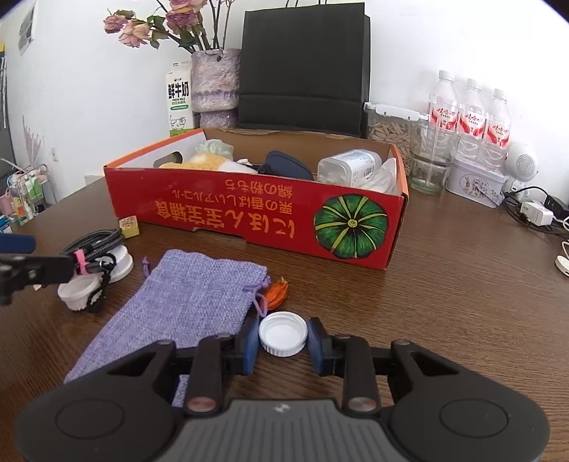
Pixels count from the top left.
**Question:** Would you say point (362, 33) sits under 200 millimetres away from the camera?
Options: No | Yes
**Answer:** No

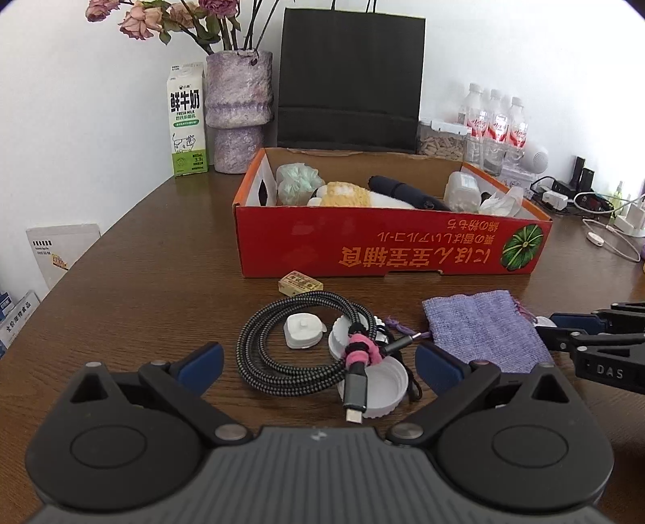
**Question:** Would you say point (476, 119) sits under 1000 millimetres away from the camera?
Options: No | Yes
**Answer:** Yes

